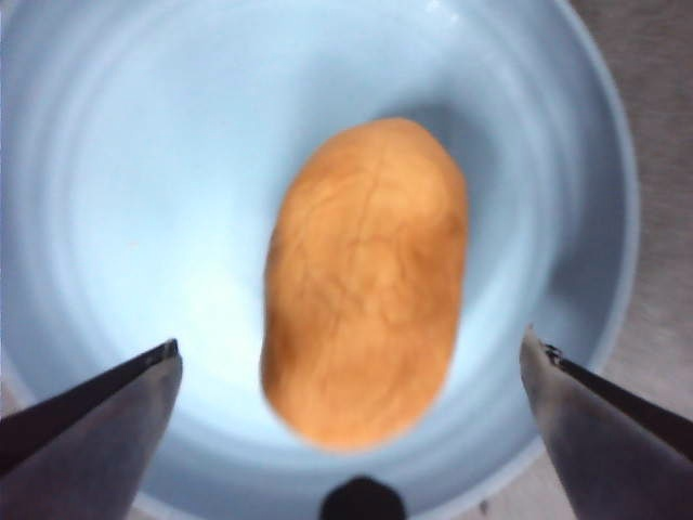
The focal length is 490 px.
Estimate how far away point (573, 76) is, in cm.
13.7
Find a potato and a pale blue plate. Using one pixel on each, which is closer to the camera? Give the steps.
Potato: at (368, 282), depth ≈ 10.9 cm
Pale blue plate: at (130, 163), depth ≈ 16.2 cm
Depths: 10.9 < 16.2
Closer: potato
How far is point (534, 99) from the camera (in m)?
0.15
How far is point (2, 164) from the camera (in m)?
0.15
